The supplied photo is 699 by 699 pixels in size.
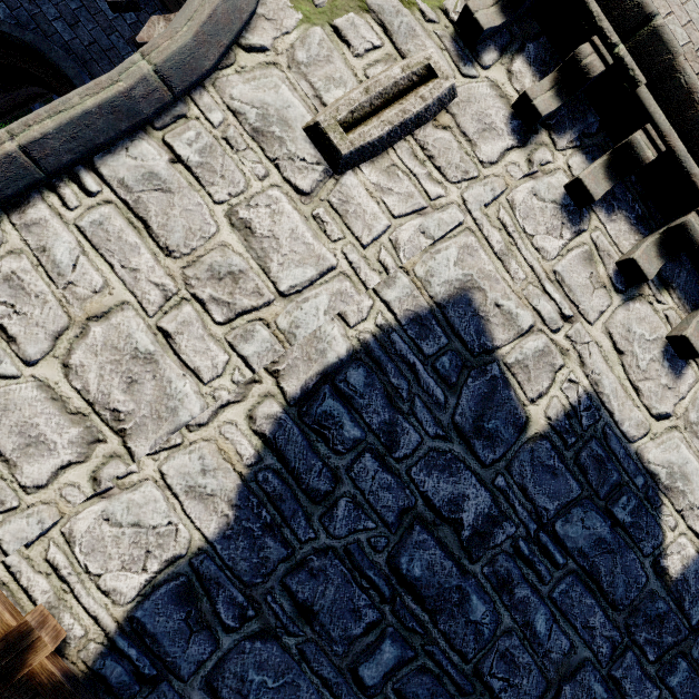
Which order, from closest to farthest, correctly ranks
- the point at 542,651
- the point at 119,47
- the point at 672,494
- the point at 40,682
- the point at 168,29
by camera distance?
the point at 40,682 → the point at 168,29 → the point at 542,651 → the point at 672,494 → the point at 119,47

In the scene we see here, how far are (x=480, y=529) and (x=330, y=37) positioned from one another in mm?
4940

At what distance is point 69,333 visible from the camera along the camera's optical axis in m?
2.92

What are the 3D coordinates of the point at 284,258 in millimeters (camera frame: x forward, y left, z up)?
(3226, 588, 822)

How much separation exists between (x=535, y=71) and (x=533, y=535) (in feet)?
15.7

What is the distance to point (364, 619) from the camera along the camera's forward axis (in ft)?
10.6

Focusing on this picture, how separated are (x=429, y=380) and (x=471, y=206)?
1.79 meters

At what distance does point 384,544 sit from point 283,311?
92.0 inches

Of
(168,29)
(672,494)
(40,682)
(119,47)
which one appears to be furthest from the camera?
(119,47)

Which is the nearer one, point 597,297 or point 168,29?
point 168,29

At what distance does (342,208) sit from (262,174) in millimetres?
779

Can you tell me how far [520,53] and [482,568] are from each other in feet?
17.2

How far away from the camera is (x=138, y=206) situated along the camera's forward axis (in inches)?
120

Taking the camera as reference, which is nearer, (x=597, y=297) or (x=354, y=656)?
(x=354, y=656)

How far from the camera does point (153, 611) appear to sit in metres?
2.95

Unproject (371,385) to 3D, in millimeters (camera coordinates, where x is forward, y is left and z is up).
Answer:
(3338, -205, -339)

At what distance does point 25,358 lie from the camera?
2855 millimetres

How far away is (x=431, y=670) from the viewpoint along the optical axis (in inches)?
130

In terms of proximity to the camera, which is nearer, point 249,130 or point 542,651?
point 249,130

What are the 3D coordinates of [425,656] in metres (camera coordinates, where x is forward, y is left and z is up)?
(3.31, -0.71, -2.84)

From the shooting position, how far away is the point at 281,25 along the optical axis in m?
3.32

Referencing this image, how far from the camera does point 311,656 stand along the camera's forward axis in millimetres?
3140

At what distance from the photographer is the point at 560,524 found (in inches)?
141
